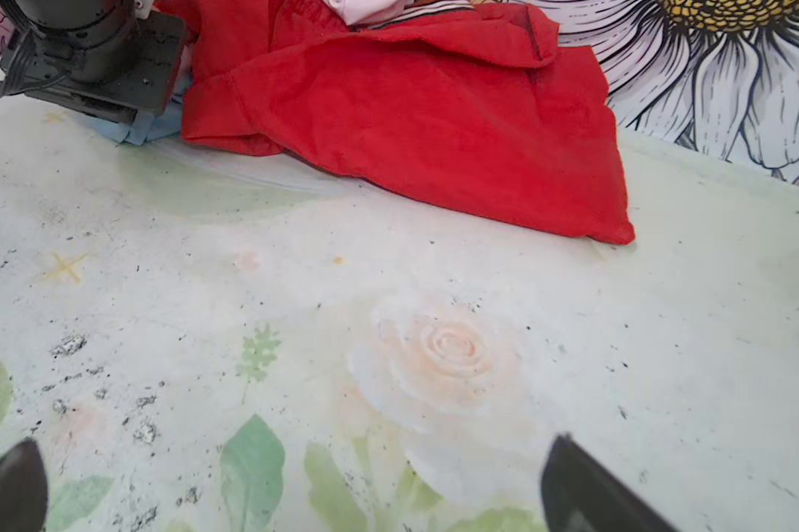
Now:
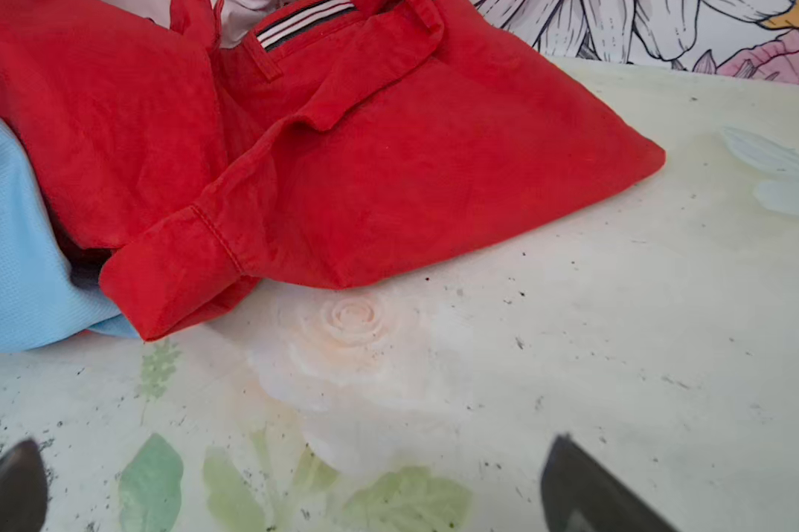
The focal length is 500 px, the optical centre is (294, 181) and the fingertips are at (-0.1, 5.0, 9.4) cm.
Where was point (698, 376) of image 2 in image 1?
out of view
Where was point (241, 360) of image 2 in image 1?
[341, 364]
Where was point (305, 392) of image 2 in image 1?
[405, 410]
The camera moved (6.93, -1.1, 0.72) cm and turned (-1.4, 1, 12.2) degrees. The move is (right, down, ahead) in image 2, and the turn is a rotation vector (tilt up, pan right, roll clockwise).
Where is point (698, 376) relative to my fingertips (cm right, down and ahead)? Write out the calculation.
In image 1: out of view, so can't triangulate
Estimated depth ~ 23.5 cm
Right of the camera ~ 19.1 cm
Down from the camera ~ 8.6 cm
Offset = (right, down, depth) - fingertips = (19.1, 8.6, 23.5) - (-0.1, 5.0, 9.4) = (19.2, 3.6, 14.1) cm
Between the fingers? no
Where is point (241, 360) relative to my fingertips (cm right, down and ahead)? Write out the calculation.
In image 1: (341, 364)
Lens distortion: small
Corrected for the turn = (341, 364) rotated by (1.4, -1, -12.2) degrees = (368, 337)
Disparity in x = 368 - 241 = 127 px
Pixels from centre = 368 - 294 = 74 px
Depth = (focal length * move right - pixels from centre * move ahead) / disparity = (500 * 6.93 - 74 * 0.72) / 127 = (3465 - 53.28) / 127 = 3411.72 / 127 = 26.9 cm
Right of the camera ~ -2.8 cm
Down from the camera ~ 9.0 cm
Offset = (right, down, depth) - fingertips = (-2.8, 9.0, 26.9) - (-0.1, 5.0, 9.4) = (-2.7, 4.0, 17.5) cm
Between the fingers? no
